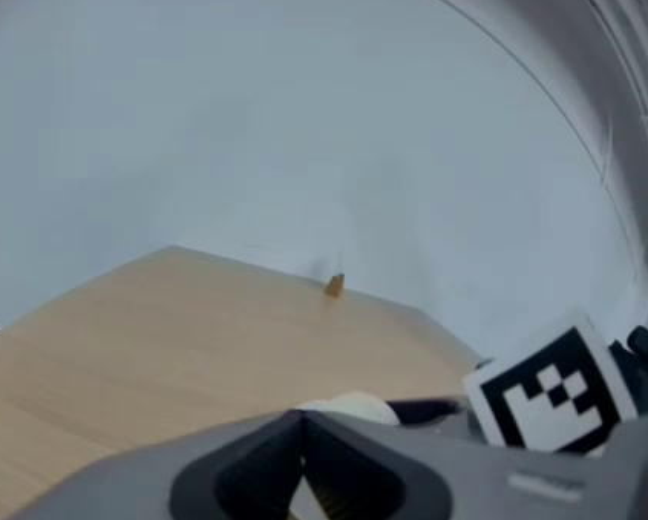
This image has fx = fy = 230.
Give the 3D distance separating the spot at pixel x=437, y=121 and the spot at pixel x=448, y=321. Give it in cm.
Answer: 78.7 centimetres
depth of the spot at pixel x=206, y=292
Give it in cm.
Answer: 40.7 centimetres
Estimate depth: the spot at pixel x=178, y=246. Give it in cm.
Answer: 63.3 centimetres
Of the two, the spot at pixel x=437, y=121 and the spot at pixel x=138, y=221, which is closest to the camera?
Answer: the spot at pixel x=138, y=221
So how far away from us is the spot at pixel x=258, y=223 in this picture? Give it in cm.
Answer: 69.7 centimetres
What's farther from the viewpoint: the spot at pixel x=284, y=249 or the spot at pixel x=448, y=321?
Answer: the spot at pixel x=448, y=321
Report the point-to-point distance between the spot at pixel x=178, y=246 and the spot at pixel x=206, y=292. Give it in cm.
Answer: 33.4 centimetres
